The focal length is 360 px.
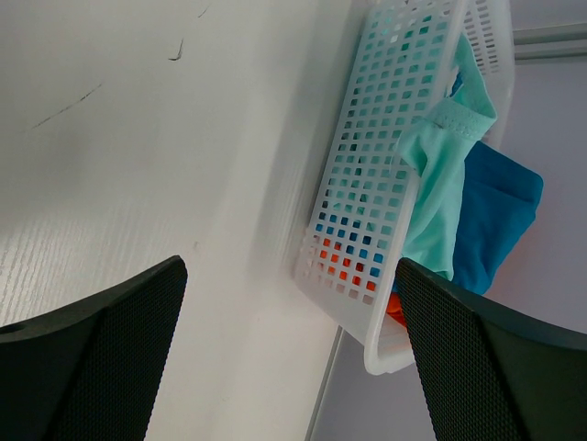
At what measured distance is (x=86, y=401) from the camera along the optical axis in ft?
0.26

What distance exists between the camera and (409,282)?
134 millimetres

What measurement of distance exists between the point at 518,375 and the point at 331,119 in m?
0.29

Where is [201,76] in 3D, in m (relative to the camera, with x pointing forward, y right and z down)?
(0.222, -0.058, -0.089)

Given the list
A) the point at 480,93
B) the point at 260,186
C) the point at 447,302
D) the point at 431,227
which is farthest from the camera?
the point at 431,227

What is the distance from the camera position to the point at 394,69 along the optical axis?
0.938ft

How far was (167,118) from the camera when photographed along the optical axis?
0.690ft

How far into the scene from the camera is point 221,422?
30.3cm

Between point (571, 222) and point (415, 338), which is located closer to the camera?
point (415, 338)

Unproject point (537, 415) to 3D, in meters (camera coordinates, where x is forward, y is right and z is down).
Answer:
(0.065, 0.044, 0.036)

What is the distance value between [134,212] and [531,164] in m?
0.44

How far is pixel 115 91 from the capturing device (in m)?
0.18

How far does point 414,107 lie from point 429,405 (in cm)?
21.0

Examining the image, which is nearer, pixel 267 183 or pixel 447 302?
pixel 447 302

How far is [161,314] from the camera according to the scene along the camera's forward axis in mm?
123

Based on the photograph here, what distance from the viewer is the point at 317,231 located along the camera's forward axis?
313mm

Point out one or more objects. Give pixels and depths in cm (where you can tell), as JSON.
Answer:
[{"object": "blue t-shirt", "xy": [495, 220], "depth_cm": 38.1}, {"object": "orange t-shirt", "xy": [394, 308]}, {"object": "mint-green t-shirt", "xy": [440, 175], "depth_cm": 22.0}, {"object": "white lattice basket", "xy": [367, 165], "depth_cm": 28.5}]

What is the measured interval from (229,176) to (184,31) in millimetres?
94
